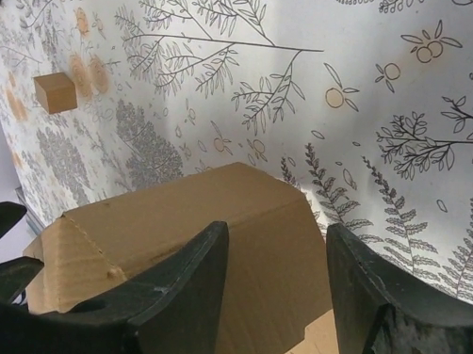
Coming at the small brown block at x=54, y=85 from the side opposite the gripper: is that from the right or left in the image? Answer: left
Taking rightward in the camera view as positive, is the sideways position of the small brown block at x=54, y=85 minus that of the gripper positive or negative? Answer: negative
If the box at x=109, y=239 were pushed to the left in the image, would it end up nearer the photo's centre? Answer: no
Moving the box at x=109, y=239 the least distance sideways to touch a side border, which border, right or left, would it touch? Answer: left
